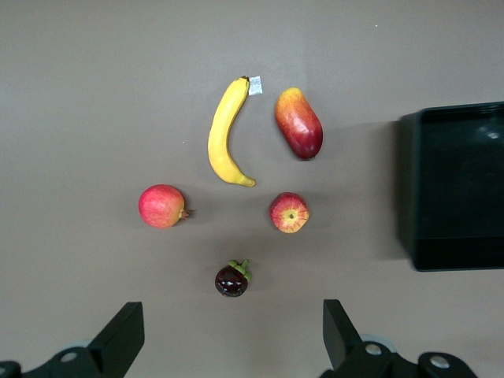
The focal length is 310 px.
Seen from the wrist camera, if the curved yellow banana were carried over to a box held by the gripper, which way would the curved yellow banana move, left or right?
Right
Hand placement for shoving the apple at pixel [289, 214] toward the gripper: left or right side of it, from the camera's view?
Right
